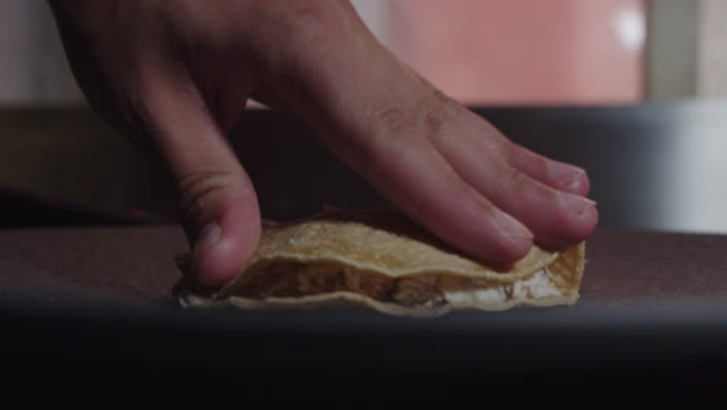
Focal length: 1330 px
How far back from the lens is the tortilla @ [382, 271]? Tell me briefly.
Along the camera's viewing axis, the tortilla @ [382, 271] is 41.7cm out.
Between the tortilla @ [382, 271] and point [400, 348], how far is it? Tell me briefly.
The distance of point [400, 348] from the tortilla @ [382, 271] is about 12.6cm.
From where the camera stands, is point [400, 348] or point [281, 280] closer? Tell me briefly.
Comparing point [400, 348] with point [281, 280], the nearer to the camera is point [400, 348].
Is point [368, 333] or is point [448, 196] the farther one from the camera? Tell me briefly.
Of the pair point [368, 333] and point [448, 196], the one farther out is point [448, 196].
